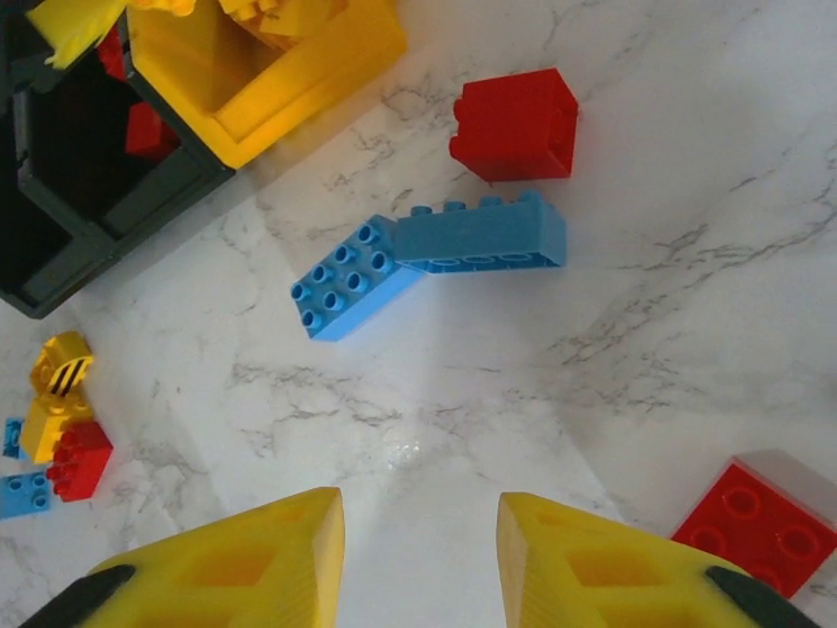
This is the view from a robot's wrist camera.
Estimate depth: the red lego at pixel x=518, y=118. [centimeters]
19.3 cm
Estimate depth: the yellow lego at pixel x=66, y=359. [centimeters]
38.6 cm
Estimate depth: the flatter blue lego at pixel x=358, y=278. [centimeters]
24.1 cm
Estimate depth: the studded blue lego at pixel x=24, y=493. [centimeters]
40.4 cm
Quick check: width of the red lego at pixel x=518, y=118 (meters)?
0.047 m
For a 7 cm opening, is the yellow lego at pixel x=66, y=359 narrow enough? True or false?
True
